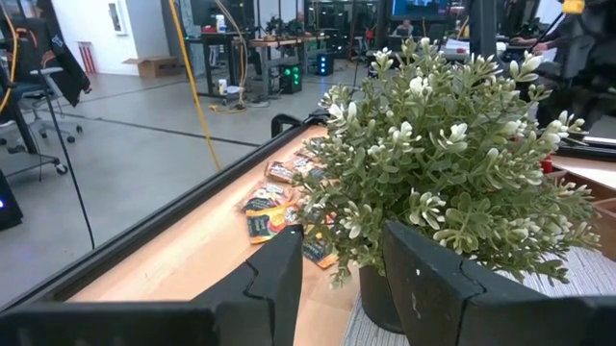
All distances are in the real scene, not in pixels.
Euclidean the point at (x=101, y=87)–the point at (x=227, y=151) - 3.8 m
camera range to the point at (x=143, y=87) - 5.1 m
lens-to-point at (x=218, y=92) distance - 4.3 m
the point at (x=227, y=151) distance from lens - 2.8 m
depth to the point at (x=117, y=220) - 1.8 m
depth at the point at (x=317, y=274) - 0.3 m
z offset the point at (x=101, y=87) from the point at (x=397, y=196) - 4.9 m
